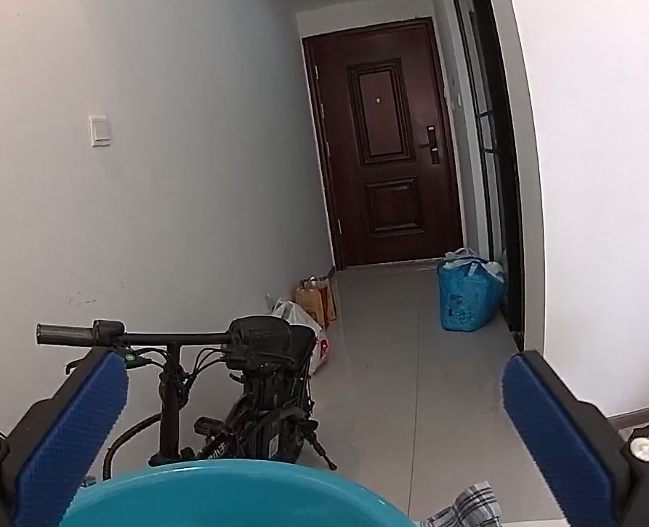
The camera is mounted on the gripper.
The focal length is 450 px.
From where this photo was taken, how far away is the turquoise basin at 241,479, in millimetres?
372
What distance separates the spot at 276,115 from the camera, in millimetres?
2924
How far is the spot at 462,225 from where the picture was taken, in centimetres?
393.4
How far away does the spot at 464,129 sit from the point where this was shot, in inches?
120.2
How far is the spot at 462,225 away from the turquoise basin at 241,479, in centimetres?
384.0
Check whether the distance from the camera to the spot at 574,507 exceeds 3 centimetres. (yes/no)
yes
